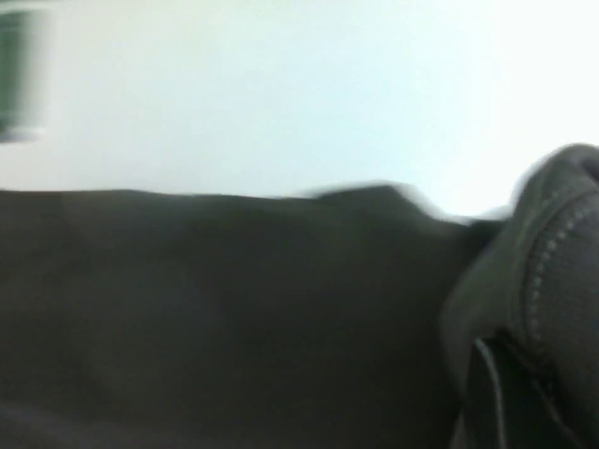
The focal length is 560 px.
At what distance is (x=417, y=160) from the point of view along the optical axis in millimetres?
348

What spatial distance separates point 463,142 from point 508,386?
0.272 metres

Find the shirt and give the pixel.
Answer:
(193, 300)

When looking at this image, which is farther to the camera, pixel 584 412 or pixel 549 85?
pixel 549 85

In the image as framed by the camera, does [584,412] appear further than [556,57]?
No

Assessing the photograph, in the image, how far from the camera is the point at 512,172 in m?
0.330

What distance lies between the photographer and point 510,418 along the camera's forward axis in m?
0.084

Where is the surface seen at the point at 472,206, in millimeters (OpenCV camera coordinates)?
(103, -11, 332)

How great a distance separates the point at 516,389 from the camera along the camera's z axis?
91 mm

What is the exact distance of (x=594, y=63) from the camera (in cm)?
33.3

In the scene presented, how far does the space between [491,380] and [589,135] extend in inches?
10.93

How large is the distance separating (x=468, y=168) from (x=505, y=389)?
26.4 cm

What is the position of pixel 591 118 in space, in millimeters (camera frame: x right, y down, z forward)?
(170, -62, 325)

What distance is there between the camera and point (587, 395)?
3.55 inches

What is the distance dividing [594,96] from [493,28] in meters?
0.076

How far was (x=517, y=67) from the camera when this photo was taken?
347 millimetres

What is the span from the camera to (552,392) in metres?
0.096
